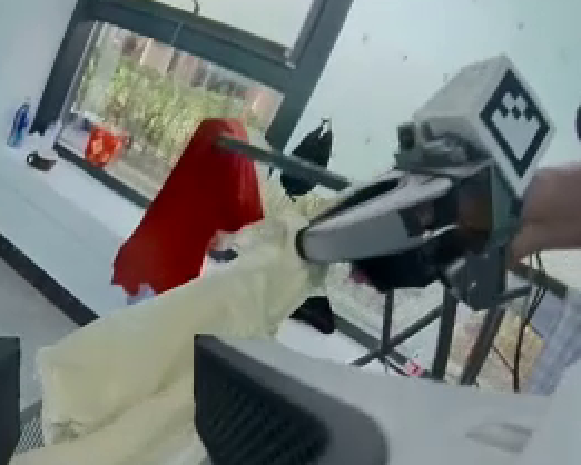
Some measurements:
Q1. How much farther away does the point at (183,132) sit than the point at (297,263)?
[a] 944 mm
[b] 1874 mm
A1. a

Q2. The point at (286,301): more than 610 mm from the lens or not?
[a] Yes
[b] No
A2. b

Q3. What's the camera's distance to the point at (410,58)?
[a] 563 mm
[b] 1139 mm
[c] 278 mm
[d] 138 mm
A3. b

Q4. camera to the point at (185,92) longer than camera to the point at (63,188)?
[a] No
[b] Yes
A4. b

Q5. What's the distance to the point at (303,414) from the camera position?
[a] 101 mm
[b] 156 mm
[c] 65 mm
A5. c

